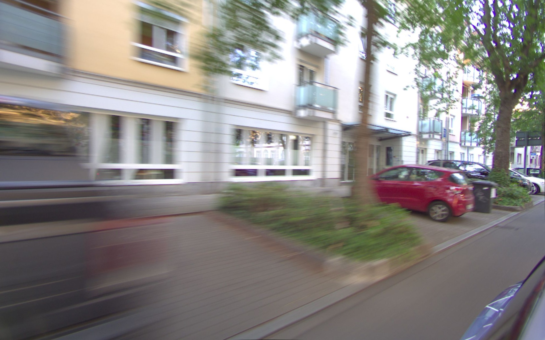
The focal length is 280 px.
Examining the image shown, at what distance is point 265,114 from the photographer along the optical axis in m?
10.9

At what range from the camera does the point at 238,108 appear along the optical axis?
10.2 m

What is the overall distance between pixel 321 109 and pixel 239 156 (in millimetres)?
4020

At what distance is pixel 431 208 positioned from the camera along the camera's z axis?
7.92 metres

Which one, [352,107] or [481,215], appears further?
[352,107]

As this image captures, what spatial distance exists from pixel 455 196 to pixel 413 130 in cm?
1072

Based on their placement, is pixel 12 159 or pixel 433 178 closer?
pixel 12 159

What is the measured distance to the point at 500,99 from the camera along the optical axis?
1175 centimetres

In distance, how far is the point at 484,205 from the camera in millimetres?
9521

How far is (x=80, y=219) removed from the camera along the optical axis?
5.31 meters

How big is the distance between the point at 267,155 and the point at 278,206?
511cm

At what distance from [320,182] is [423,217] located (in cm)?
548

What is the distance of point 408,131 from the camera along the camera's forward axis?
56.9 ft

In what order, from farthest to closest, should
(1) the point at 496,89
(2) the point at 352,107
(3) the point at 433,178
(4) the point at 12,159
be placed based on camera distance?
(2) the point at 352,107, (1) the point at 496,89, (3) the point at 433,178, (4) the point at 12,159

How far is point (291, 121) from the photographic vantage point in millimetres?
11847

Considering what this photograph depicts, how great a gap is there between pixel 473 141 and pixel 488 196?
65.2ft

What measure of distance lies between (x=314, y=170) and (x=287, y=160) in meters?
1.64

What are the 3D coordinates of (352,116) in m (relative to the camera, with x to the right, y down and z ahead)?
(4.33, -2.53, 14.60)

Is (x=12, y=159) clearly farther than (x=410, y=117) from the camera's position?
No

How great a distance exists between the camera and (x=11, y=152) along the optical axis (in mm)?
2513

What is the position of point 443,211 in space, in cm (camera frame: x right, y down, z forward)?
(479, 117, 775)

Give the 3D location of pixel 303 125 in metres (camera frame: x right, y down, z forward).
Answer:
(1.53, -1.74, 12.33)

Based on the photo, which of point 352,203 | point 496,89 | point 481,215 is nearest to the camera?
point 352,203
